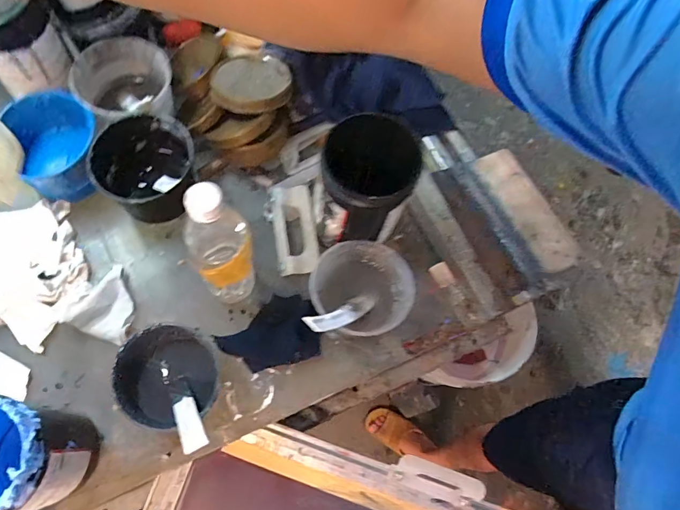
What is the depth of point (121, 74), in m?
0.548
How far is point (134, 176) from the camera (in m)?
0.523
